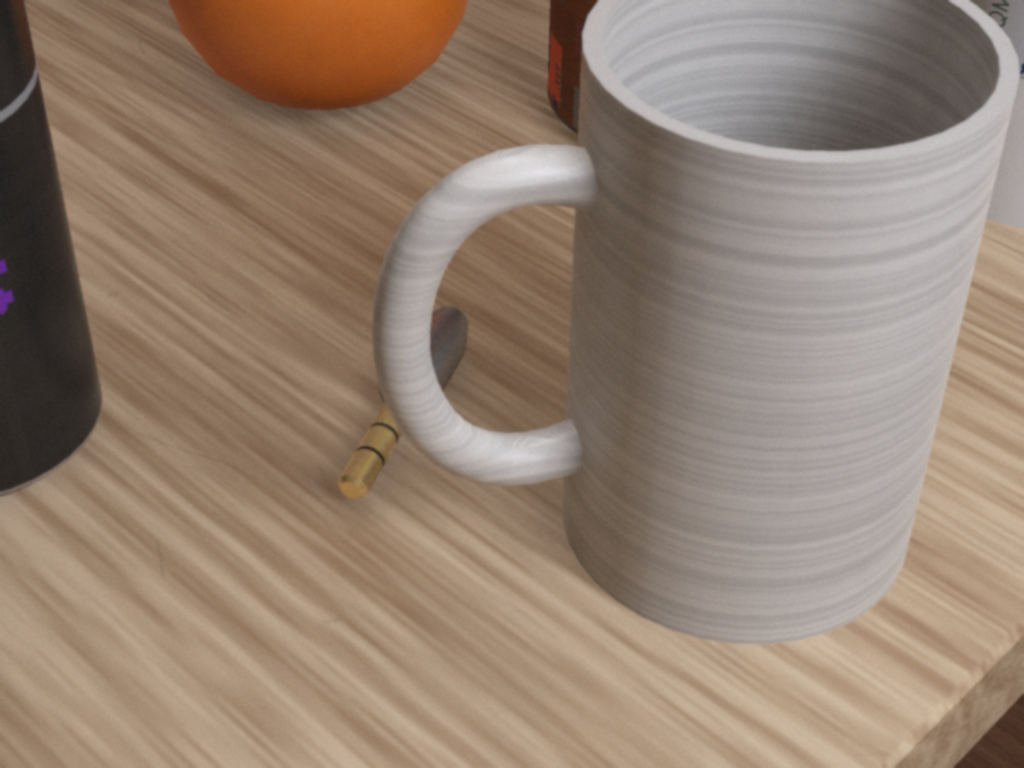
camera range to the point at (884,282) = 0.254 meters
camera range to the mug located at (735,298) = 0.255 meters
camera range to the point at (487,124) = 0.443 meters
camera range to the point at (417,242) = 0.265 meters
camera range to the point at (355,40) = 0.407 meters
